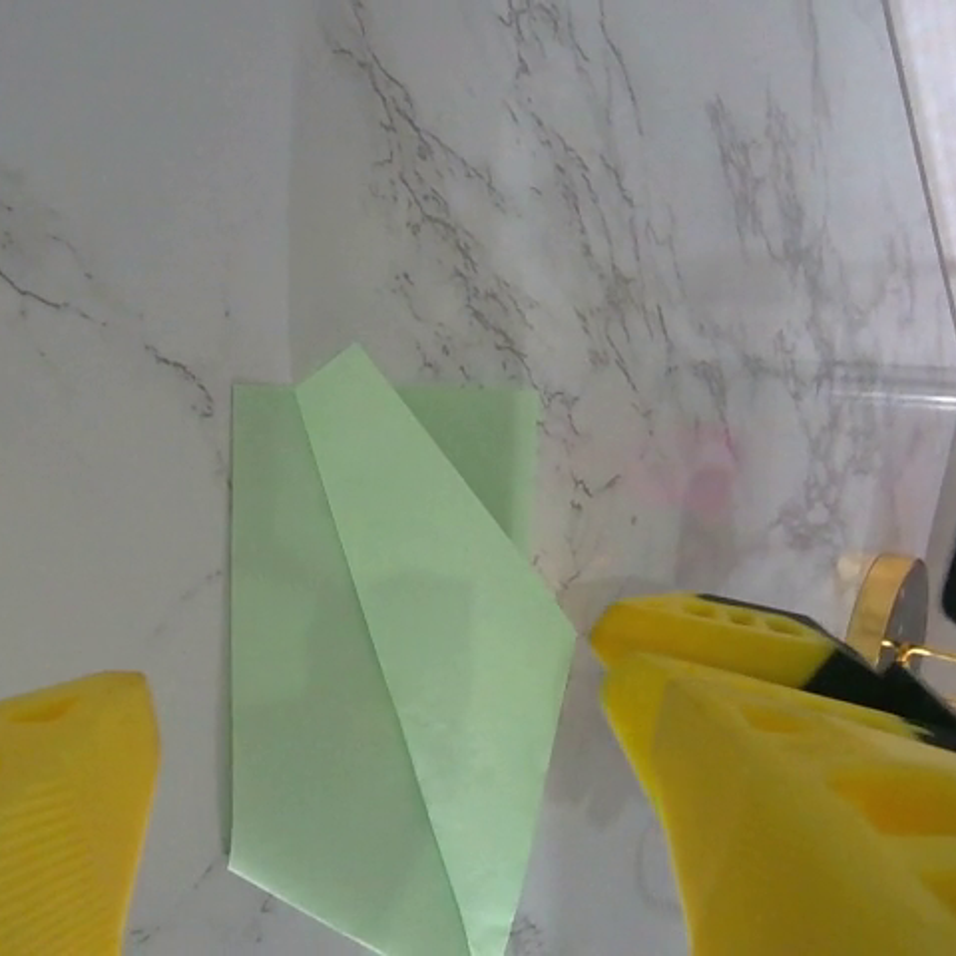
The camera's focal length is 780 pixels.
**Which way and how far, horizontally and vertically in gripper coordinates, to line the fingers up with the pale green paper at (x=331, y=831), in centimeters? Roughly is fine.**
2 centimeters left, then 9 centimeters down

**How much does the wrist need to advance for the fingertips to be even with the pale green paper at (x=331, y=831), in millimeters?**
51 millimeters

